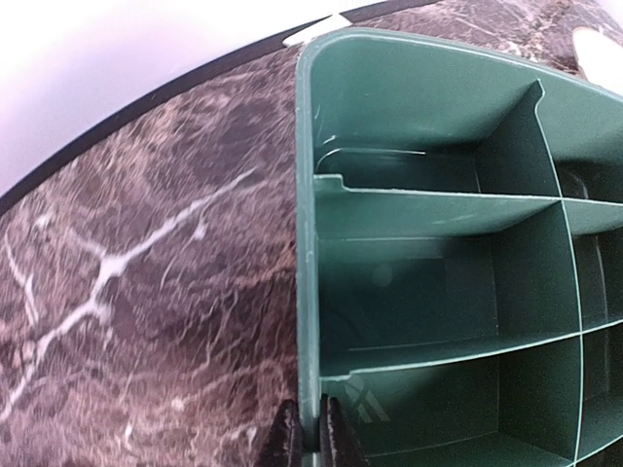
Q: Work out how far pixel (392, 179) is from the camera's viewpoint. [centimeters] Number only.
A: 18.6
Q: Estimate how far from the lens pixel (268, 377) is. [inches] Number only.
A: 6.3
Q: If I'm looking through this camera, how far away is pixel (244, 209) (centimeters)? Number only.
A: 18.3
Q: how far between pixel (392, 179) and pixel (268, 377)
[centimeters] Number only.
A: 12.8
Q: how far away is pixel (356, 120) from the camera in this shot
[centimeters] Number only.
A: 16.4
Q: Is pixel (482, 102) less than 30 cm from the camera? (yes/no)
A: yes
